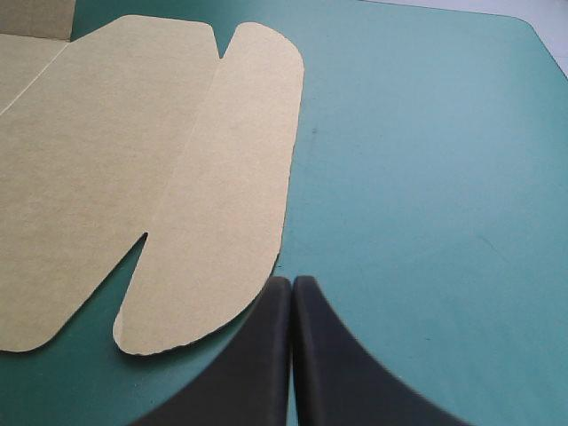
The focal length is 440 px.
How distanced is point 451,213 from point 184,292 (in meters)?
0.233

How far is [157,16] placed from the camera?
570mm

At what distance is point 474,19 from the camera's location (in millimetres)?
679

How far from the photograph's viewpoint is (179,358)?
26.6cm

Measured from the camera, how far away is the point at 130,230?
1.074 feet

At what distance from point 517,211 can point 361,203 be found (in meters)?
0.141

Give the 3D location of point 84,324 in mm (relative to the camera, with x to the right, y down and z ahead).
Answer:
(-123, 82, 274)

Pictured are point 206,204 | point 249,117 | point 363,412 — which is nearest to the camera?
point 363,412

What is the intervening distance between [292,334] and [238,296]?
8.06 inches

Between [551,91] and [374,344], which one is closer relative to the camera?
[374,344]

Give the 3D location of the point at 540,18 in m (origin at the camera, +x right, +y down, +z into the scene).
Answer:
(0.418, -0.283, 0.717)

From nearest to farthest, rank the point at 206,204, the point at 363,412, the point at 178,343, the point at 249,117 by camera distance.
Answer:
the point at 363,412 → the point at 178,343 → the point at 206,204 → the point at 249,117

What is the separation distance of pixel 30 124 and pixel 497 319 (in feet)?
1.361

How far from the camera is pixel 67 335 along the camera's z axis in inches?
10.55

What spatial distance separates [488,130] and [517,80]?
0.138 m

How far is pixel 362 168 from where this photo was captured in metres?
0.408

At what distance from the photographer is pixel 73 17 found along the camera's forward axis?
1.777 ft

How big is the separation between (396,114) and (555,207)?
0.174 meters

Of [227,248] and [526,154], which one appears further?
[526,154]

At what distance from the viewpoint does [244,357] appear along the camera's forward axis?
79mm

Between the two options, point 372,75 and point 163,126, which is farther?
point 372,75

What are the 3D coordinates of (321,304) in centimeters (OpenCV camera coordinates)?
(0.9, 2.6, 10.1)

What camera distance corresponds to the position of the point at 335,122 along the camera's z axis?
455mm
